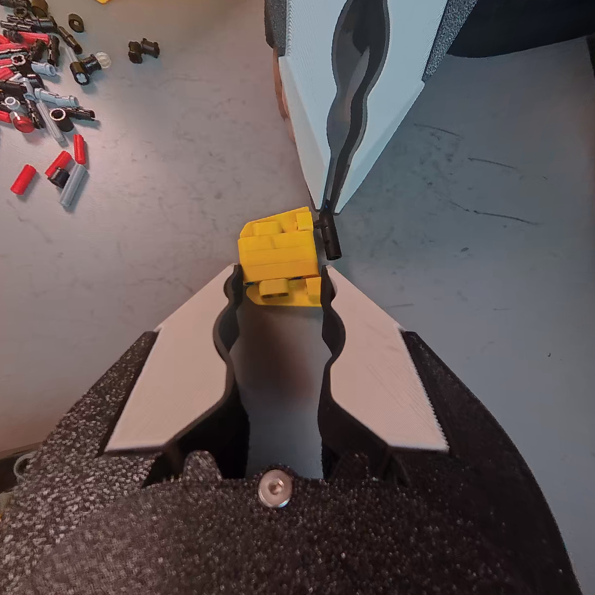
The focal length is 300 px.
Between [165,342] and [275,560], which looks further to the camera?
[165,342]

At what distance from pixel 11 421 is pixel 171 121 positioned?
0.168 m

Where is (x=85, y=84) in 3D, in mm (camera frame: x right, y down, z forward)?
(-120, -120, 162)

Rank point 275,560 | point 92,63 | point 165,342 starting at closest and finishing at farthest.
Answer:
point 275,560 → point 165,342 → point 92,63

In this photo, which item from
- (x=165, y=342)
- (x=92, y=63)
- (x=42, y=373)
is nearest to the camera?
(x=165, y=342)

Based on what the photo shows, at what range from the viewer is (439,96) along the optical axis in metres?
0.203

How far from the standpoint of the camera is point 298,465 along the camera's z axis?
0.136 metres

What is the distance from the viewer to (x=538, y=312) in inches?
6.93

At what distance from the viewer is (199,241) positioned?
0.503 ft

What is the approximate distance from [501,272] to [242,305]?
15.0 centimetres

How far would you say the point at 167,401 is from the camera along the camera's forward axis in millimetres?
70

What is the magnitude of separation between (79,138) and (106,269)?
0.073 m

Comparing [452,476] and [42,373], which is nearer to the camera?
[452,476]

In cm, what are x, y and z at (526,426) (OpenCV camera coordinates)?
(11.7, 6.7, 15.9)

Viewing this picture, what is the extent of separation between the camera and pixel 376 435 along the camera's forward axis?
0.215 feet

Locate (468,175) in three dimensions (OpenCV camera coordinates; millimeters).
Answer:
(105, -76, 191)

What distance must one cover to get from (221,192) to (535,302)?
189 mm

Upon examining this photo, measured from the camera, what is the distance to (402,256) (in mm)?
171

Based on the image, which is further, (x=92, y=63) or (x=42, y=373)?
(x=92, y=63)

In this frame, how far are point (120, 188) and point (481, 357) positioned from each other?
0.212 metres

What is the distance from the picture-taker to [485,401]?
0.159 m

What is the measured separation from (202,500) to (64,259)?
0.472ft

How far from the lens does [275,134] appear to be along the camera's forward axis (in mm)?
176
